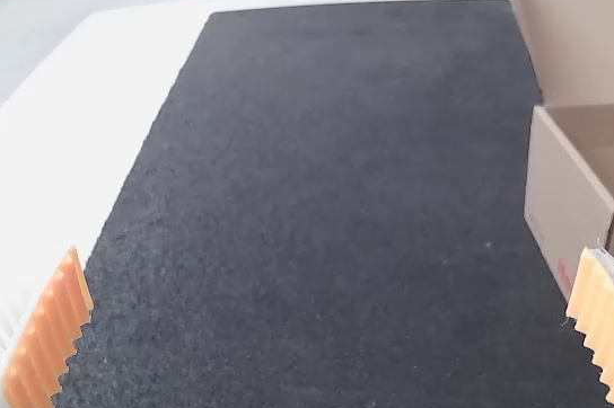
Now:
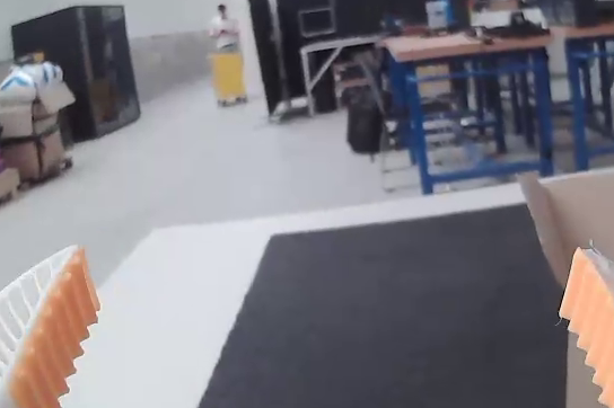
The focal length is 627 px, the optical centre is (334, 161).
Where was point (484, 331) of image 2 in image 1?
[432, 113]
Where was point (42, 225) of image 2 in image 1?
out of view
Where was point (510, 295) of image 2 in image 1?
[461, 81]
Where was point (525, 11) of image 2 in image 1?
out of view
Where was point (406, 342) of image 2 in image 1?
[349, 116]
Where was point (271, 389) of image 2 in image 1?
[202, 160]
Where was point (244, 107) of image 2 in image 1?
out of view
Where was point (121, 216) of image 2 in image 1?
[64, 18]
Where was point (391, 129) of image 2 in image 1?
out of view
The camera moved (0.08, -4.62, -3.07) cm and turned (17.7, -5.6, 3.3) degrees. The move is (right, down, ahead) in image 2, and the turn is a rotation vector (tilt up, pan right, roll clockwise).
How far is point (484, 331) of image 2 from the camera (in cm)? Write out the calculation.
Same point in image 1: (432, 113)
Lens distortion: too large to triangulate
Estimated depth ≈ 59.6 cm
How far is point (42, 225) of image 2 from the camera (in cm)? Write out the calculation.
Same point in image 1: out of view, so can't triangulate
Estimated depth ≈ 423.0 cm
